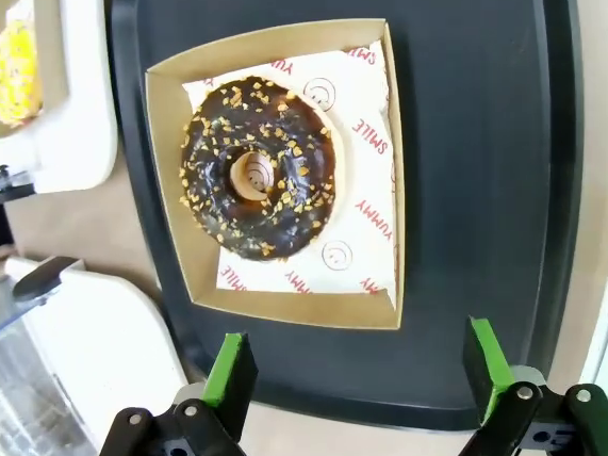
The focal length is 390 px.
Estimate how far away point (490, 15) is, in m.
0.157
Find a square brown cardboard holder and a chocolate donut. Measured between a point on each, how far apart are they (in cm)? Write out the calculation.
Square brown cardboard holder: at (257, 48), depth: about 17.6 cm
Chocolate donut: at (252, 118), depth: about 17.5 cm
Offset across the image: about 3.7 cm
Depth offset = 17.6 - 17.5 = 0.1 cm
Total distance = sqrt(offset across the image^2 + depth offset^2) = sqrt(3.7^2 + 0.1^2) = 3.7 cm
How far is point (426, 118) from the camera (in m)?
0.185
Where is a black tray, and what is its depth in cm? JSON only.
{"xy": [483, 28], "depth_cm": 16.1}
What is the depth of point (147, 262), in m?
0.284
